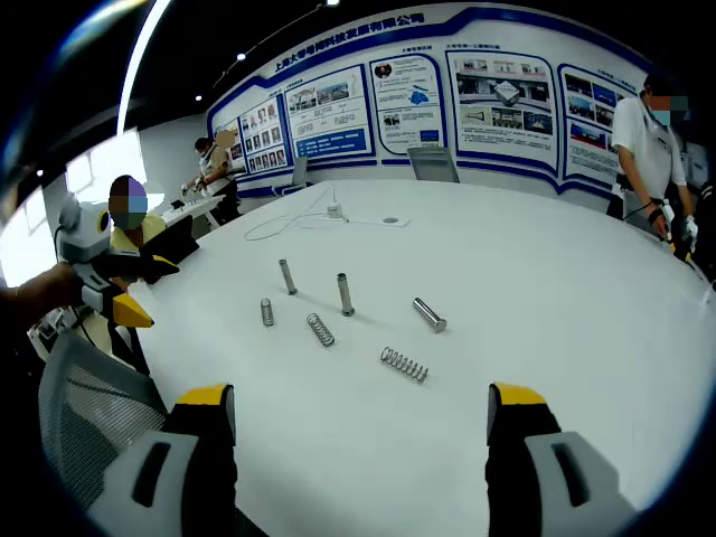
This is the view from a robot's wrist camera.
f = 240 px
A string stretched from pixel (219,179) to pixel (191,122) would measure 9.7 feet.
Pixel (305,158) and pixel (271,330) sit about 9.1 feet from each other.
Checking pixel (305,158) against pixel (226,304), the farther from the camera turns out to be pixel (305,158).
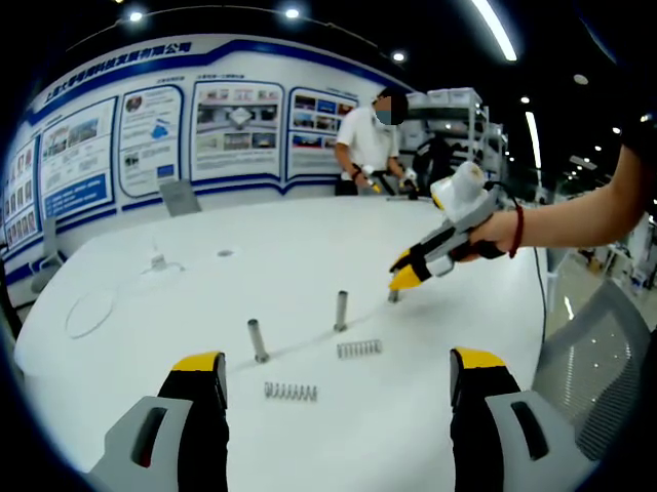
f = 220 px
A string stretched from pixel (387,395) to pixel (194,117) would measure 7.6 feet.
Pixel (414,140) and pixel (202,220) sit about 9.8 feet from each other.
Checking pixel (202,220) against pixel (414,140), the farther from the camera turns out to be pixel (414,140).
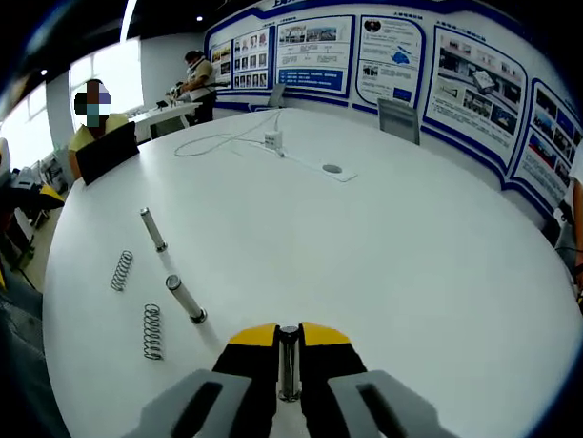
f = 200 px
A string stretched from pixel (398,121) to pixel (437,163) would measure 2.5 feet.
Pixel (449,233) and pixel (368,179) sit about 0.6 feet from each other.
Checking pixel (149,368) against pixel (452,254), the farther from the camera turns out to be pixel (452,254).
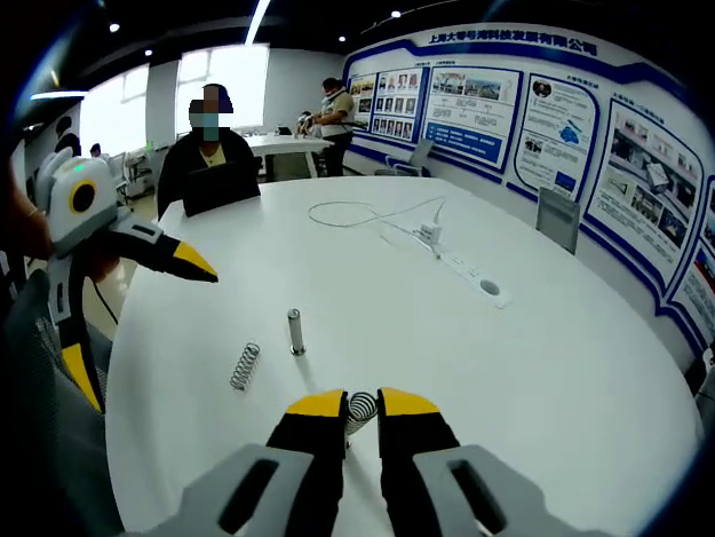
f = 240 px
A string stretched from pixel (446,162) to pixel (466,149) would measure 1.0 feet.
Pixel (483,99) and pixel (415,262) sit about 7.7 feet from each other.
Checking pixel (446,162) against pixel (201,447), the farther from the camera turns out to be pixel (446,162).
